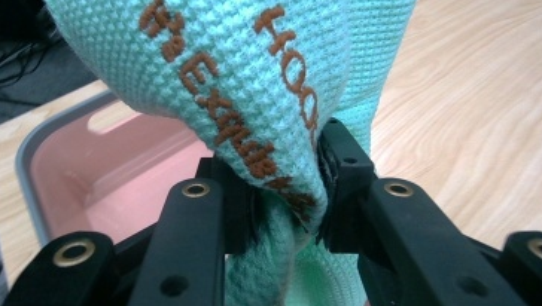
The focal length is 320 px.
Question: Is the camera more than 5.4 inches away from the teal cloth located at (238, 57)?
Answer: No.

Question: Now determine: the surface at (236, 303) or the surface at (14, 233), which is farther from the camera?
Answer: The surface at (14, 233).

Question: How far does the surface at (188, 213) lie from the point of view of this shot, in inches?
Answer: Approx. 2.6 inches.

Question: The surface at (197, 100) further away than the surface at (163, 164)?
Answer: No.

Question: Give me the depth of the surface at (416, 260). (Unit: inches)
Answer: Approx. 2.2 inches.

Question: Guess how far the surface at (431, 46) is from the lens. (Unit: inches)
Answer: Approx. 16.9 inches.

